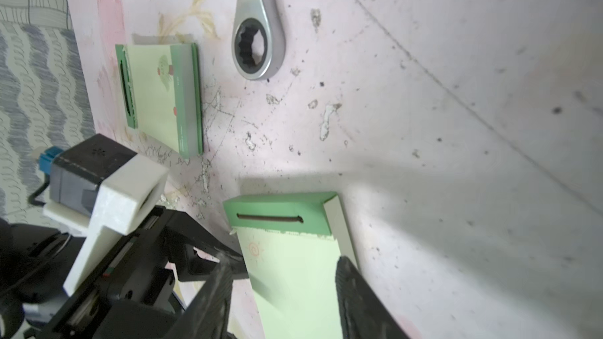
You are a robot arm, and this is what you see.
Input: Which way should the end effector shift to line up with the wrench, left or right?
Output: left
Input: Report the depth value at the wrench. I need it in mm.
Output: 121 mm
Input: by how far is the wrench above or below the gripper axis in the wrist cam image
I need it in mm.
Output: 94 mm up
